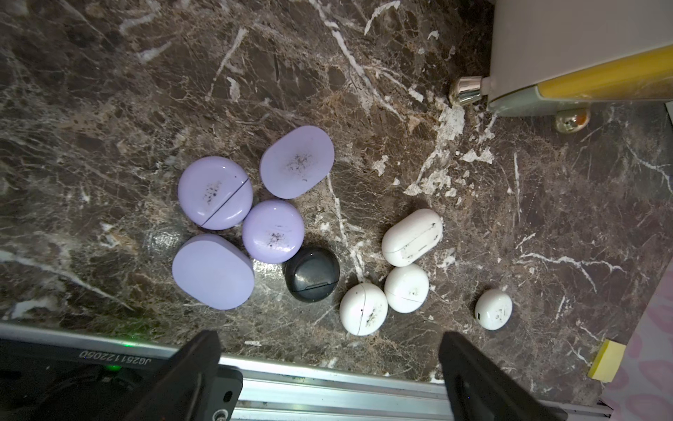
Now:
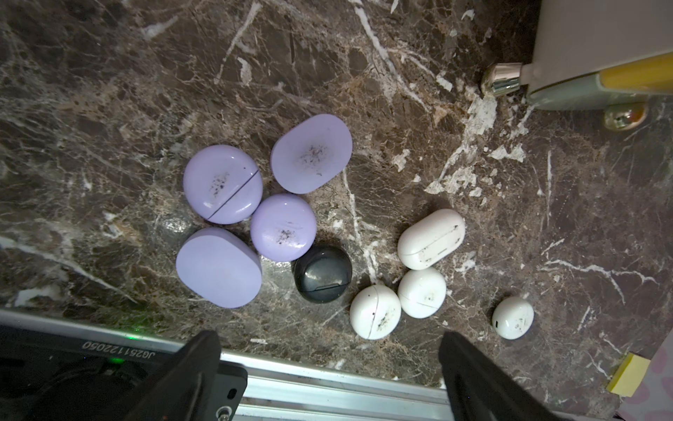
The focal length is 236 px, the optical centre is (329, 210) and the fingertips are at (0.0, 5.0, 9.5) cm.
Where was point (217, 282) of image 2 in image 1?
[211, 284]
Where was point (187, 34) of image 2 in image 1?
[180, 58]
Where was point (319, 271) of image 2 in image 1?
[308, 271]
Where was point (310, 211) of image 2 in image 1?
[297, 215]
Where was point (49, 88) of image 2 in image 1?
[50, 108]
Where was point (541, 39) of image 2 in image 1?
[494, 55]
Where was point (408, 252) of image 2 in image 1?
[391, 250]
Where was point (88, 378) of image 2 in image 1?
[86, 385]
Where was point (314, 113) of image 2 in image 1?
[298, 125]
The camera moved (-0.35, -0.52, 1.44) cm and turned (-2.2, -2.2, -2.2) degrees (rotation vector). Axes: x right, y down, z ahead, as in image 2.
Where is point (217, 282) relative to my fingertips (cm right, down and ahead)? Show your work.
In image 1: (211, 284)
Lens distortion: small, but non-square pixels can throw off triangulation
Estimated depth ≈ 16.0 cm
Right of the camera ≈ -7.6 cm
Down from the camera ≈ 4.6 cm
From the fingertips = (right, down, depth) - fingertips = (-7.6, 4.6, 16.0) - (0.0, 5.0, 9.5) = (-7.6, -0.4, 6.5) cm
Between the fingers? no
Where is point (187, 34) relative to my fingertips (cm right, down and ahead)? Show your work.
In image 1: (180, 58)
Lens distortion: small
With the camera's turn undone = (180, 58) rotated by (2.2, 2.2, 2.2) degrees = (195, 43)
Shift in y = 43 - 34 = 9 px, too small to triangulate
Estimated depth ≈ 14.5 cm
Right of the camera ≈ -8.7 cm
Down from the camera ≈ -10.1 cm
From the fingertips = (right, down, depth) - fingertips = (-8.7, -10.1, 14.5) - (0.0, 5.0, 9.5) = (-8.7, -15.1, 5.0) cm
Between the fingers? no
